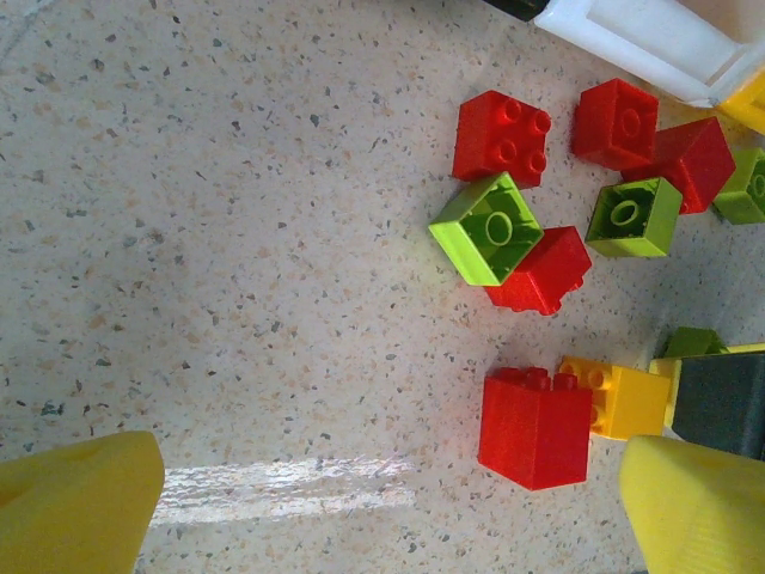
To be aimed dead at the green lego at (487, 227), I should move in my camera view up.
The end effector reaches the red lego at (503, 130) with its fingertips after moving four centimetres right, four centimetres up and twelve centimetres forward.
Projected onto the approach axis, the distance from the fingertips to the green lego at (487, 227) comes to ten centimetres.
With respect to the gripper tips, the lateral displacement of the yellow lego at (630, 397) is eleven centimetres right.
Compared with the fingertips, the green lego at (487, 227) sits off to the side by four centimetres right.
